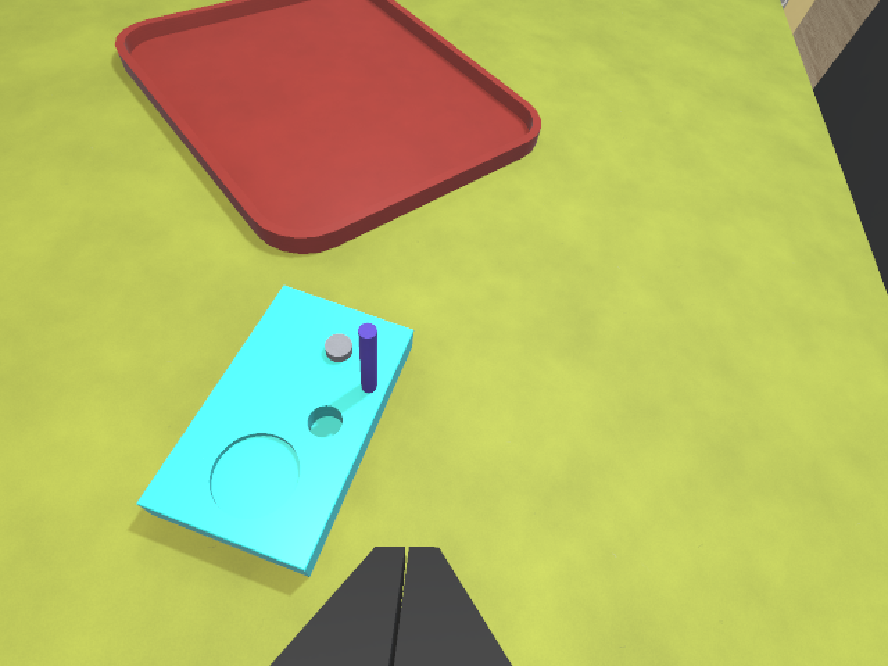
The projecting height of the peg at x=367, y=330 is 0.055 metres.
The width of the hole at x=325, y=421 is 0.018 metres.
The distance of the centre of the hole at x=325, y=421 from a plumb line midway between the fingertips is 0.092 metres.
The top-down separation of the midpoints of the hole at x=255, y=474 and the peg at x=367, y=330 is 0.071 metres.
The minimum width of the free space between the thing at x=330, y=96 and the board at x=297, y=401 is 0.042 metres.
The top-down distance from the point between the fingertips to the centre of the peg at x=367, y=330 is 0.106 metres.
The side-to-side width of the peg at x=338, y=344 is 0.015 metres.
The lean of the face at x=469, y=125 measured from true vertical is 90°.
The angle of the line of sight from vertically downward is 34°.
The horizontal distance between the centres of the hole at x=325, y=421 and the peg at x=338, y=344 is 0.043 metres.
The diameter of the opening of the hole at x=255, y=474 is 0.042 metres.
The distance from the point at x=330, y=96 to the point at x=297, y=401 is 0.297 metres.
